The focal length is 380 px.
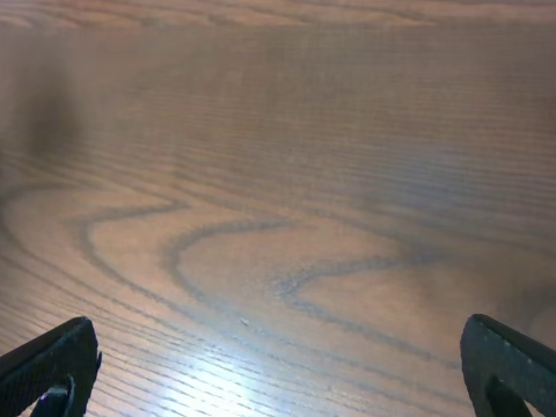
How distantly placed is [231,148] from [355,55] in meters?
0.126

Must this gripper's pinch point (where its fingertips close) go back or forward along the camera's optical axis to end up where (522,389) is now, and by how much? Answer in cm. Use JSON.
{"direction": "back", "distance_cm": 2.5}

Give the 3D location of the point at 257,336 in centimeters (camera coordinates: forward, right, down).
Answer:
(25.5, -1.4, 8.7)

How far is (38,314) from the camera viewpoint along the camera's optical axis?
1.014 ft

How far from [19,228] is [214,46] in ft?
0.814

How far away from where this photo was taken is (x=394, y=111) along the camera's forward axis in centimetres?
27.9

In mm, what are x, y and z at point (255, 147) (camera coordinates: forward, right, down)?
(301, -18, -49)

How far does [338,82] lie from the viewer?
0.983 ft

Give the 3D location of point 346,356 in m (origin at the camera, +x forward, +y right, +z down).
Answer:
(0.237, 0.043, 0.093)

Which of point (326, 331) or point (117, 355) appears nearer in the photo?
point (326, 331)

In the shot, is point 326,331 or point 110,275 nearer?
point 326,331

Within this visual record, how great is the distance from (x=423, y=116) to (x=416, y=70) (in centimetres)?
4.1

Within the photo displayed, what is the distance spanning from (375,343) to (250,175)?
150 mm

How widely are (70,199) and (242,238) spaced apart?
17.5 centimetres

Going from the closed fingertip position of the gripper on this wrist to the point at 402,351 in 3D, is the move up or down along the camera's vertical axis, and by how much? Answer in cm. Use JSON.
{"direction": "down", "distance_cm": 5.3}

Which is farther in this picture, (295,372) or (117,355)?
(117,355)

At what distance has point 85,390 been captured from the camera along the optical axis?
9.1 centimetres

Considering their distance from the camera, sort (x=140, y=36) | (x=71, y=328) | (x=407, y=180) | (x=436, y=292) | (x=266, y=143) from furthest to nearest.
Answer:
1. (x=140, y=36)
2. (x=266, y=143)
3. (x=407, y=180)
4. (x=436, y=292)
5. (x=71, y=328)

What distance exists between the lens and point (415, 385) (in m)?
0.222

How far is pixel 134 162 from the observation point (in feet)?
1.082

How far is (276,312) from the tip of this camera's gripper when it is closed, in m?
0.166

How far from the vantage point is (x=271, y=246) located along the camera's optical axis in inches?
10.71

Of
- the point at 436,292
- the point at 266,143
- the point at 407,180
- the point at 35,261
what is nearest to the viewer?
the point at 436,292

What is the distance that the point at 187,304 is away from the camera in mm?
276

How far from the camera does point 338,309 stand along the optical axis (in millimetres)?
247

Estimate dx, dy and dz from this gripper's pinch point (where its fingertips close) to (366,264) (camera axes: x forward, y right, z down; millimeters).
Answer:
(155, 60, 3)

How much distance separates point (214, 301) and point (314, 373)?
8.5 centimetres
